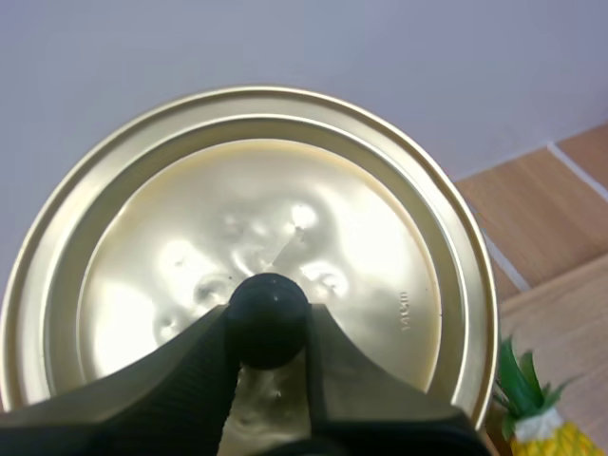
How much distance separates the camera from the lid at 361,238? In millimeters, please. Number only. 149
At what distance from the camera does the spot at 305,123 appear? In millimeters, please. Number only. 151
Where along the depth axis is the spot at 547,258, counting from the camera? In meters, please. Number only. 0.378
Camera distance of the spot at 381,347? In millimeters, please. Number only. 139
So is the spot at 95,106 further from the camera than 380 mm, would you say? No.
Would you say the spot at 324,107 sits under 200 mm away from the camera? Yes.
